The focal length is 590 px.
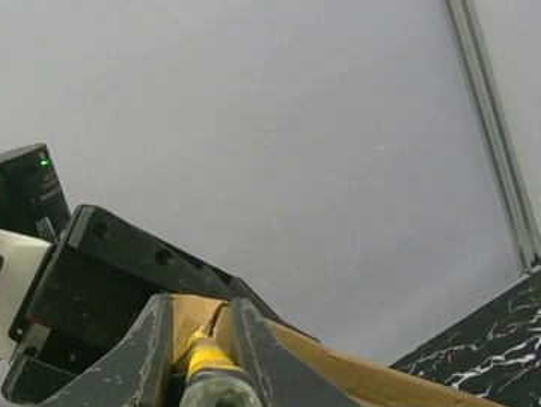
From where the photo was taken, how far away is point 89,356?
0.906 ft

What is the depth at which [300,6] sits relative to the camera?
32.49 inches

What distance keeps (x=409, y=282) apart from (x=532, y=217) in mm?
241

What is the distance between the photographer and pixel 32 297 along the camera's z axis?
10.35 inches

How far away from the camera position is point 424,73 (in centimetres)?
91.9

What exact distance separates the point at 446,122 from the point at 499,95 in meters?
0.090

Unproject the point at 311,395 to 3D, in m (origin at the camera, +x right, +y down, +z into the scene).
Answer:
(0.006, 0.028, 0.085)

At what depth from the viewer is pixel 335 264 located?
882 mm

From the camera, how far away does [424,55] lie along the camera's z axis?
0.917m

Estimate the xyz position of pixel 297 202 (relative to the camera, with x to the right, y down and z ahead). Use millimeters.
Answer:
(37, 0, 848)

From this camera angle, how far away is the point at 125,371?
0.092 metres

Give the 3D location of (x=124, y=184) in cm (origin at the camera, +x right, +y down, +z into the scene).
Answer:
(-18.7, -2.4, 74.2)

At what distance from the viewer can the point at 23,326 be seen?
26.6cm

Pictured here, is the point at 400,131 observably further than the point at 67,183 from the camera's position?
Yes

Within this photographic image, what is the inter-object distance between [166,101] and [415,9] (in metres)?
0.403

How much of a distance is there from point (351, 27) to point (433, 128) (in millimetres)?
203

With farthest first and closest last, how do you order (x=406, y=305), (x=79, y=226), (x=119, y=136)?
(x=406, y=305), (x=119, y=136), (x=79, y=226)

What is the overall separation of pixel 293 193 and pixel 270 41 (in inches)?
8.24

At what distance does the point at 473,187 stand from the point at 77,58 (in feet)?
2.090

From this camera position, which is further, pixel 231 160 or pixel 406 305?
pixel 406 305

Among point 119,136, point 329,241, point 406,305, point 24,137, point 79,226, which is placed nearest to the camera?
point 79,226

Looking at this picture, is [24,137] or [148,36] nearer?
[24,137]

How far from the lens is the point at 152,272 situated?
10.72 inches
